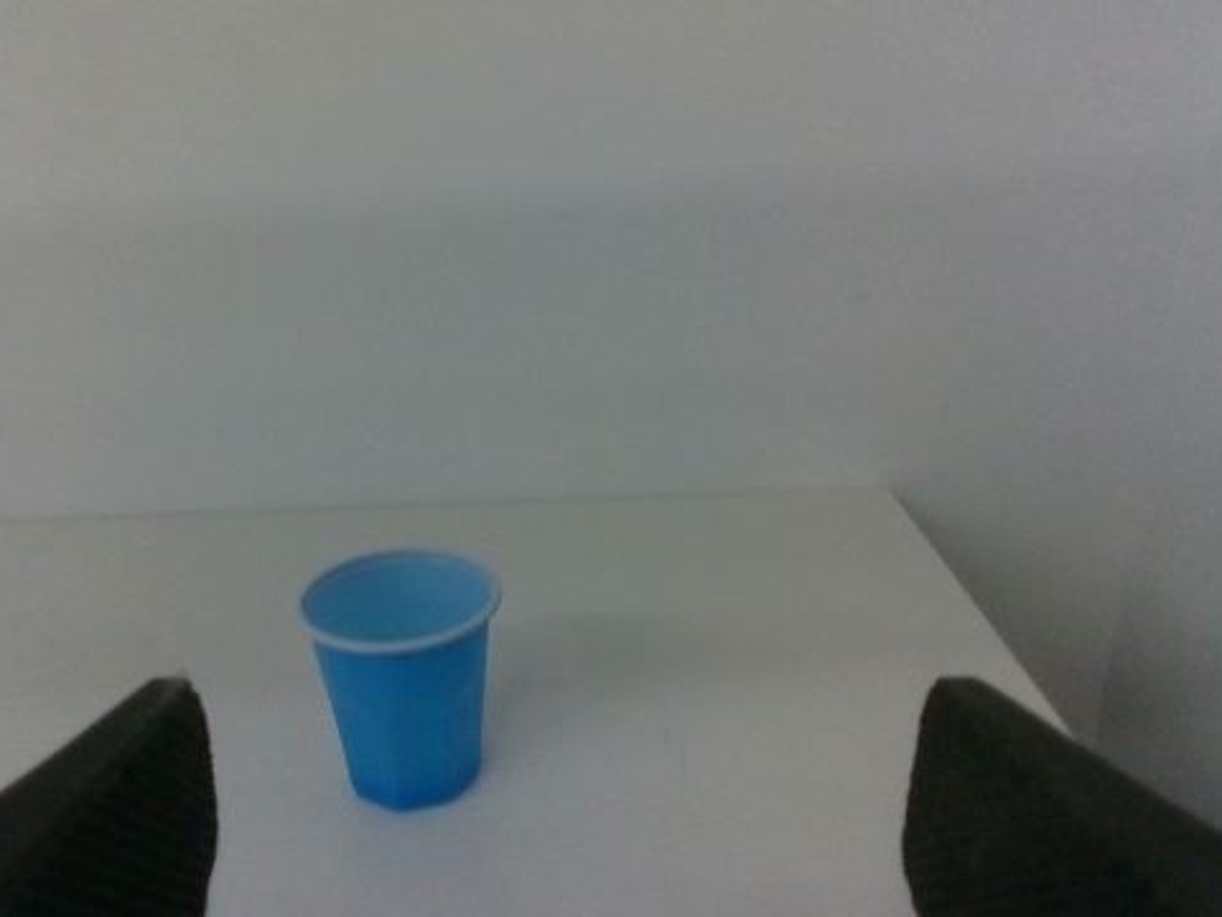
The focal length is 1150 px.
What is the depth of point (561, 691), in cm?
47.9
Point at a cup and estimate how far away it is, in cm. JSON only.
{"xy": [395, 610], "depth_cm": 43.2}
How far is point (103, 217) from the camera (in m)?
0.60
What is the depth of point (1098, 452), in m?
0.64
